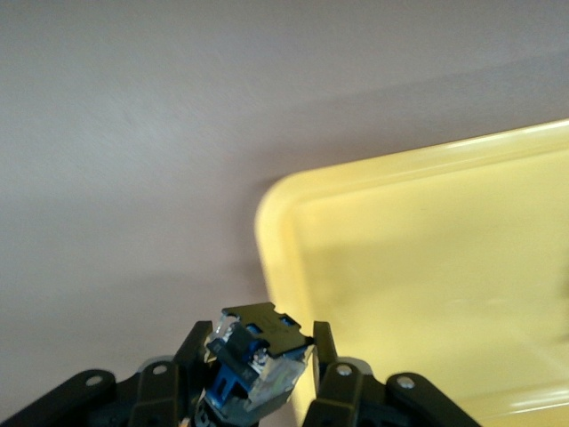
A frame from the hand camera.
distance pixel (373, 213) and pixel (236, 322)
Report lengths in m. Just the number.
0.149

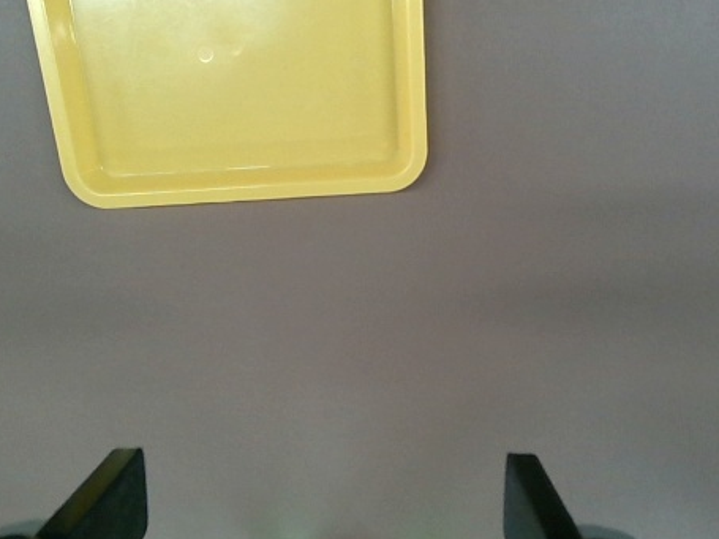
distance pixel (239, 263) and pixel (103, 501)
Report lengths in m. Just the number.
0.492

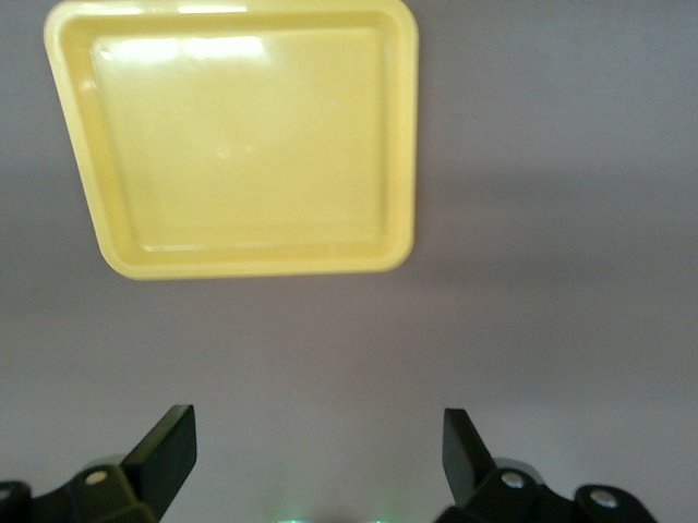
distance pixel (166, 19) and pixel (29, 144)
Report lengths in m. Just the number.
0.201

